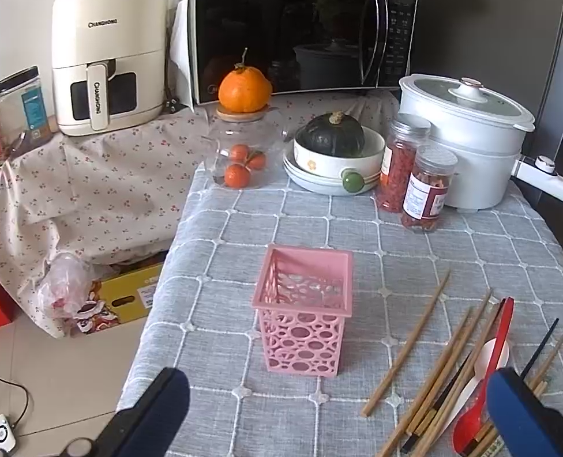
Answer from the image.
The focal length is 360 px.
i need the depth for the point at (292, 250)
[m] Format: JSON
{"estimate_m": 0.317}
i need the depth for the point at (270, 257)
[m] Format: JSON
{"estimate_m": 0.308}
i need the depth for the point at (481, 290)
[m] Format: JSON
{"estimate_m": 0.395}
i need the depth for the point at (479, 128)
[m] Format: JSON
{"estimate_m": 0.432}
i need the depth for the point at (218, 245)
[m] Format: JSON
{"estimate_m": 0.469}
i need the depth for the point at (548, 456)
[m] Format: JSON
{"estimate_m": 0.052}
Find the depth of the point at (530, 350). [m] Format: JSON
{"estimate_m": 0.314}
